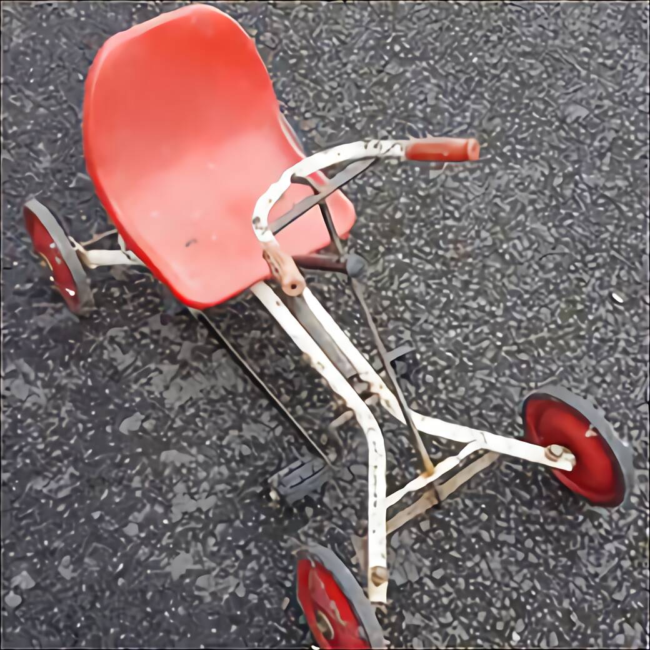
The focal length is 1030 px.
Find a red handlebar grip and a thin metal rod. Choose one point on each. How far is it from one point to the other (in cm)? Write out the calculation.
Red handlebar grip: at (443, 149), depth ~ 122.9 cm
Thin metal rod: at (392, 379), depth ~ 132.5 cm
Difference across the image ~ 28.5 cm
Depth difference = 132.5 - 122.9 = 9.6 cm
Total distance = sqrt(difference across the image**2 + depth difference**2) = sqrt(28.5**2 + 9.6**2) = 30.1 cm
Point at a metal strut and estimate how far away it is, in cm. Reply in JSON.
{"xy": [357, 286], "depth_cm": 130.5}
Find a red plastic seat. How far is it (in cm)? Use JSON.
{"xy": [192, 152], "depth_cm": 145.3}
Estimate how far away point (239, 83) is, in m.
1.433
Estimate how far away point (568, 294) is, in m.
1.697
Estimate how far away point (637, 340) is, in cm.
167.6
